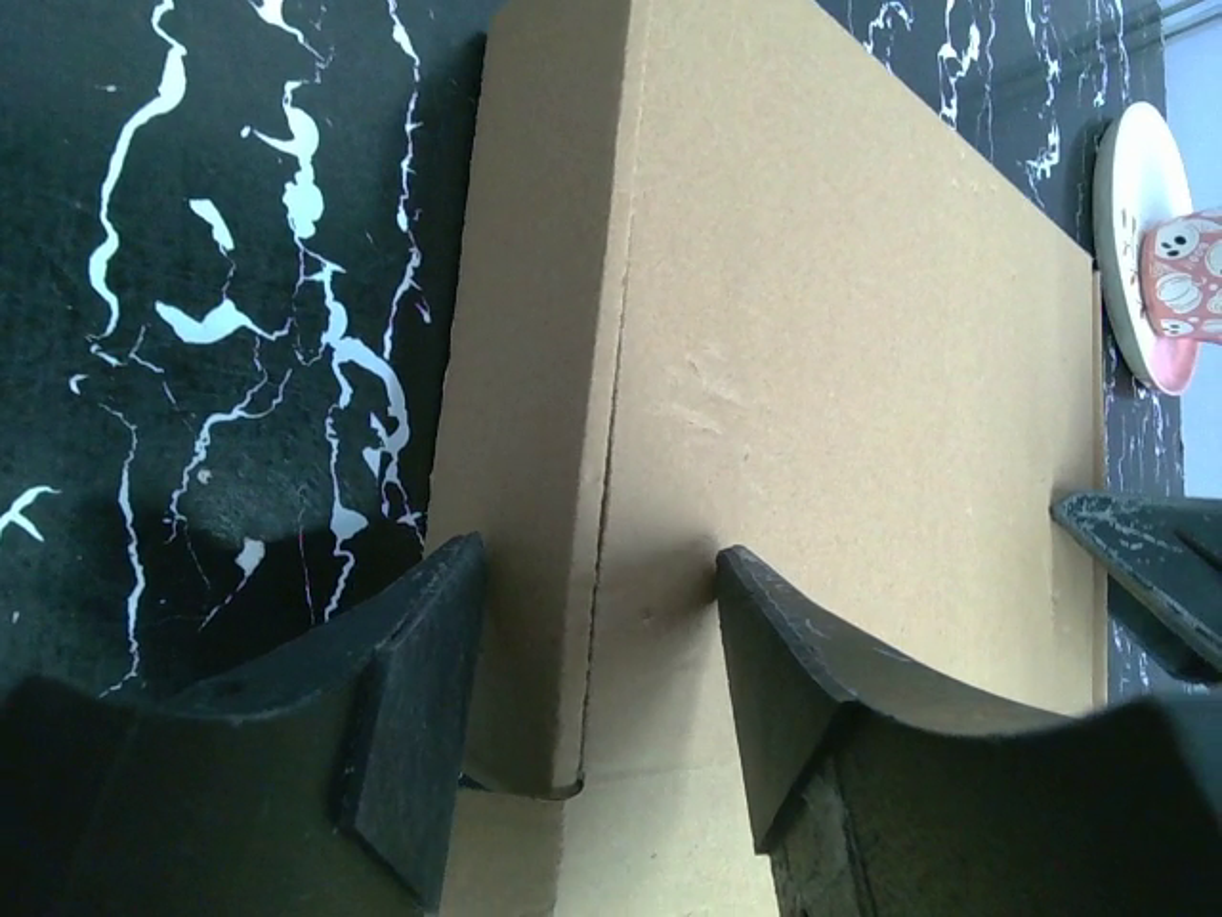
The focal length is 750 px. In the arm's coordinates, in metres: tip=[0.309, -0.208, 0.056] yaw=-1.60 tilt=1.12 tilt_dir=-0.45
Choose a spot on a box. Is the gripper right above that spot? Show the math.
Box: pixel (760, 316)
Where the gripper would land: (604, 562)
Offset right in the picture ≈ 0.030 m
Offset up in the picture ≈ 0.053 m
Picture right, in the arm's axes = (cos(yaw), sin(yaw)) = (cos(-1.60), sin(-1.60)) = (-0.029, -1.000)
Picture up, in the arm's axes = (-sin(yaw), cos(yaw)) = (1.000, -0.029)
Move = offset right × picture right + offset up × picture up = 0.030 × (-0.029, -1.000) + 0.053 × (1.000, -0.029) = (0.052, -0.032) m
Goal = tip + move = (0.309, -0.208) + (0.052, -0.032) = (0.361, -0.240) m
Length of the move = √(0.052² + (-0.032)²) = 0.061 m
Lined up (within 0.02 m)? 0.061 ≥ 0.02, so no
